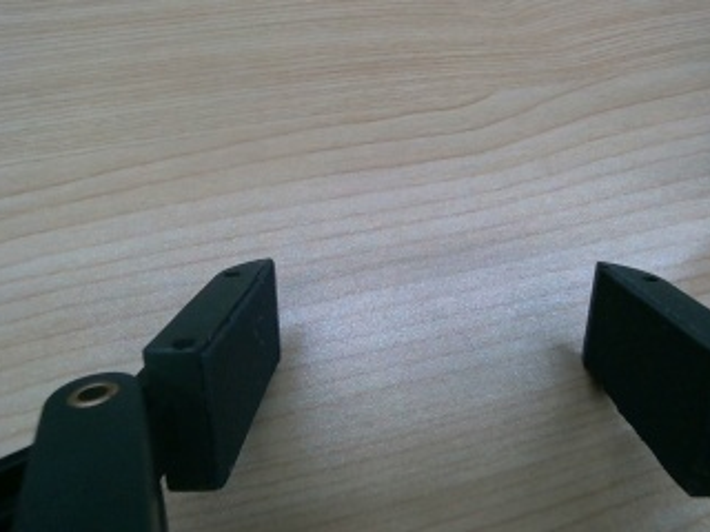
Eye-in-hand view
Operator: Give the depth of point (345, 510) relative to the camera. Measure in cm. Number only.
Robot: 9.4
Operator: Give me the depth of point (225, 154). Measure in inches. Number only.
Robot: 5.5
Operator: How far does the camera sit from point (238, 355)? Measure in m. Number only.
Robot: 0.075
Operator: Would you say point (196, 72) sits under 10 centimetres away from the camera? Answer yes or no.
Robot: No
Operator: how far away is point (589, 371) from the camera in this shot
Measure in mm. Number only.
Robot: 103
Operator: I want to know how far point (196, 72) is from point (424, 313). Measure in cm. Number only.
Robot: 10.8
